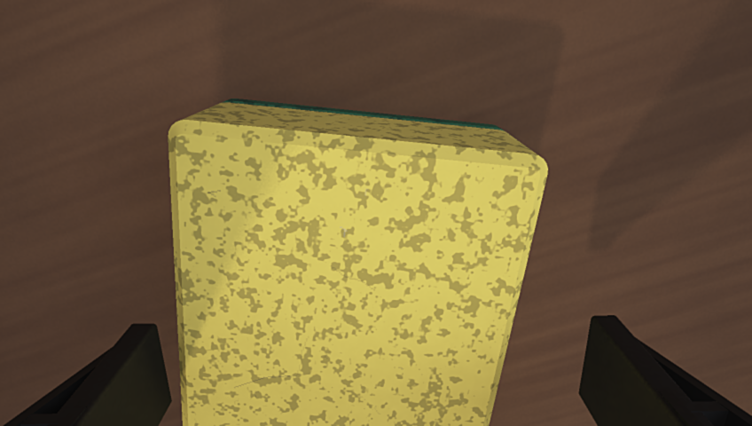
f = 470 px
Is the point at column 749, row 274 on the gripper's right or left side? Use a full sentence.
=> With respect to the fingers, the point at column 749, row 274 is located on the right.
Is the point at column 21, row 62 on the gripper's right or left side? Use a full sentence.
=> With respect to the fingers, the point at column 21, row 62 is located on the left.
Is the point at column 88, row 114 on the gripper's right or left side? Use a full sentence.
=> With respect to the fingers, the point at column 88, row 114 is located on the left.
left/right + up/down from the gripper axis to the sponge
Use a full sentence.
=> In its own frame, the gripper should go toward the sponge by 0.5 cm left and 2.3 cm up.
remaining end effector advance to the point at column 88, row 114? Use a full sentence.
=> Only counting the approach direction, the point at column 88, row 114 is forward of the fingertip plane by 3.0 cm.
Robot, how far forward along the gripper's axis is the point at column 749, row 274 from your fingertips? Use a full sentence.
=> In the pointing direction, the distance still to close between the jaws and the point at column 749, row 274 is 2.9 cm.
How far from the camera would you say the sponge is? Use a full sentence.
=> The depth of the sponge is 8.7 cm.
